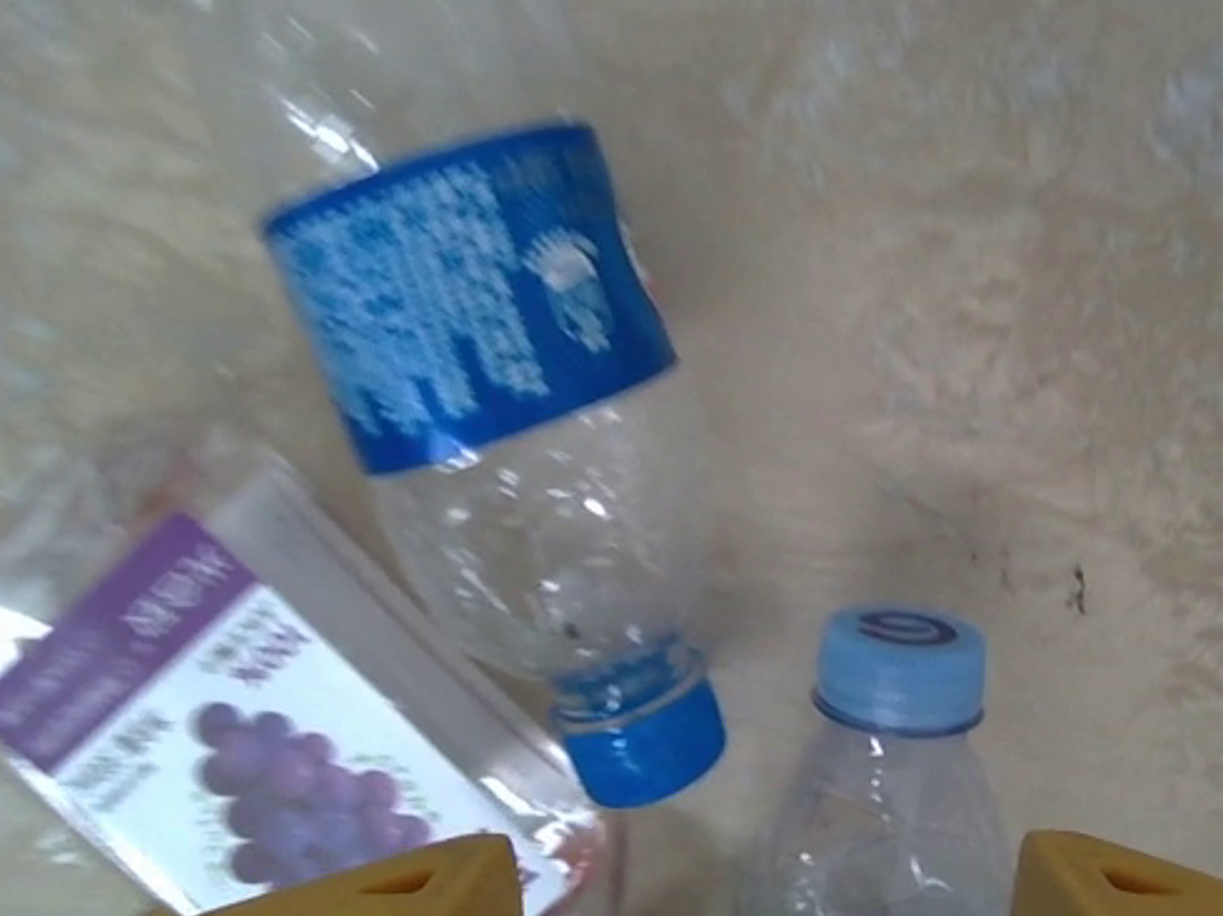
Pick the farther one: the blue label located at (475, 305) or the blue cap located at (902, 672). The blue cap
